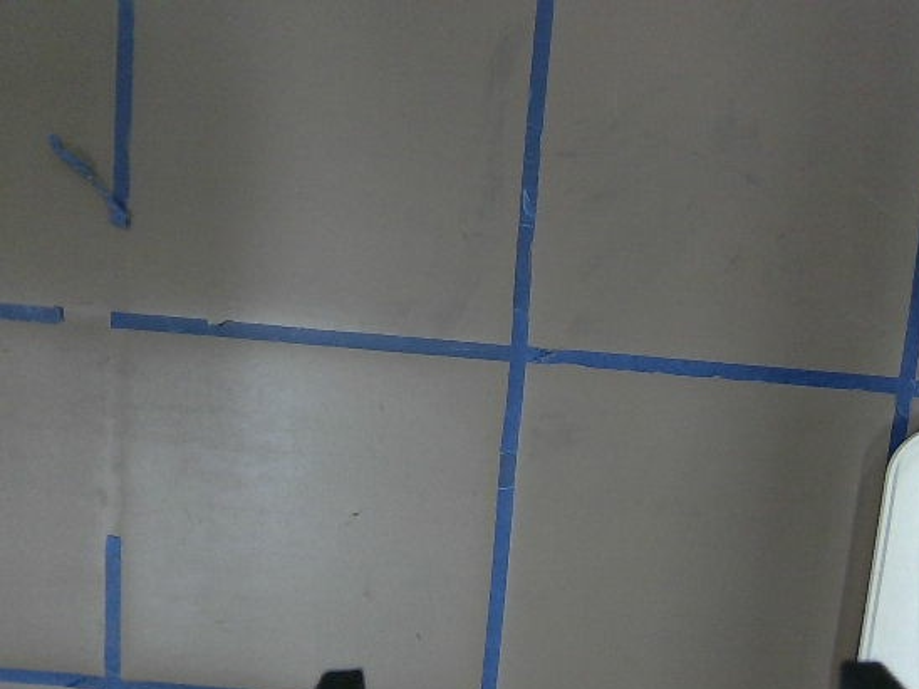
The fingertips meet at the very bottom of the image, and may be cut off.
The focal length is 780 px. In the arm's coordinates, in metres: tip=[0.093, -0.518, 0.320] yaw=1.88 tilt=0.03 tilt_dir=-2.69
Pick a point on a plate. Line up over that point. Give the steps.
Plate: pixel (911, 632)
Where the gripper would land: (566, 461)
Error right in the picture ≈ 0.217 m
Error up in the picture ≈ -0.115 m
Picture right, in the arm's axes = (cos(yaw), sin(yaw)) = (cos(1.88), sin(1.88)) = (-0.304, 0.953)
Picture up, in the arm's axes = (-sin(yaw), cos(yaw)) = (-0.953, -0.304)
Move = error right × picture right + error up × picture up = 0.217 × (-0.304, 0.953) + (-0.115) × (-0.953, -0.304) = (0.044, 0.242) m
Target = tip + move = (0.093, -0.518) + (0.044, 0.242) = (0.137, -0.276) m
Distance to move = √(0.044² + 0.242²) = 0.246 m
Lined up already (within 0.02 m)? 0.246 ≥ 0.02, so no
